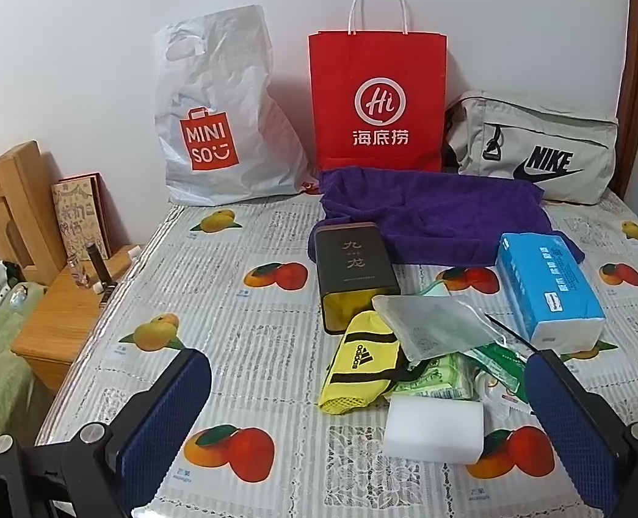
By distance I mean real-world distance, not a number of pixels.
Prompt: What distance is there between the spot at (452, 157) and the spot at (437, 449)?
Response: approx. 580 millimeters

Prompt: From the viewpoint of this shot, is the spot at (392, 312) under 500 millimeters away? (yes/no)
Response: yes

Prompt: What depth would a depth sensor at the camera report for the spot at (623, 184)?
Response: approx. 694 millimeters

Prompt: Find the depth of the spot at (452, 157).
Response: approx. 686 millimeters

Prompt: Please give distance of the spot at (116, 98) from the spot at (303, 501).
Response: approx. 829 millimeters

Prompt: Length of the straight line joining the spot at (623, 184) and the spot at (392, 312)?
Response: approx. 814 millimeters

